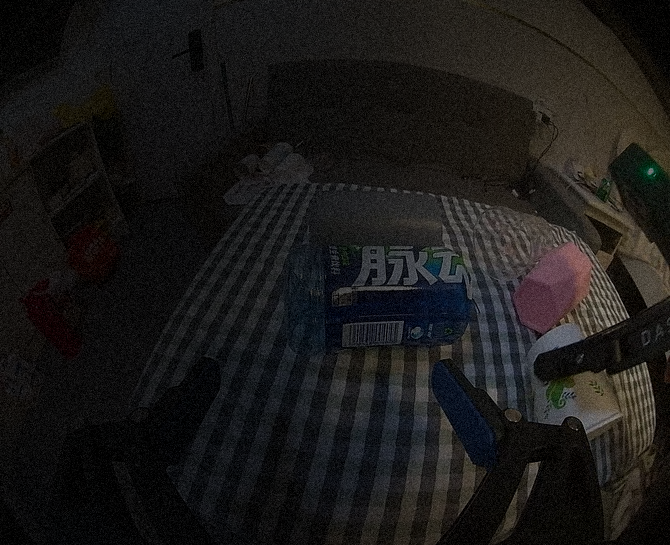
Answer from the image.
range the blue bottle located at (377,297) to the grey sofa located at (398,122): 39.5 inches
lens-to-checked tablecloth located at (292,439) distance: 5.3 inches
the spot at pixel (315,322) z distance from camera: 5.3 inches
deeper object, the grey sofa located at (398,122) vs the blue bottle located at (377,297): the grey sofa
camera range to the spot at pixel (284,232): 10.8 inches
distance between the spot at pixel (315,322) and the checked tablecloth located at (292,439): 3.0 inches
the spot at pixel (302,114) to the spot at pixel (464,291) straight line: 41.8 inches
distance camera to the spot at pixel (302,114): 35.2 inches
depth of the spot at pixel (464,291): 5.2 inches
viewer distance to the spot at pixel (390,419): 5.6 inches
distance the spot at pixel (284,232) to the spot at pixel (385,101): 35.4 inches
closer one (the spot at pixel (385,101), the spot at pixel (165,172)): the spot at pixel (385,101)
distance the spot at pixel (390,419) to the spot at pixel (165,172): 71.7 inches
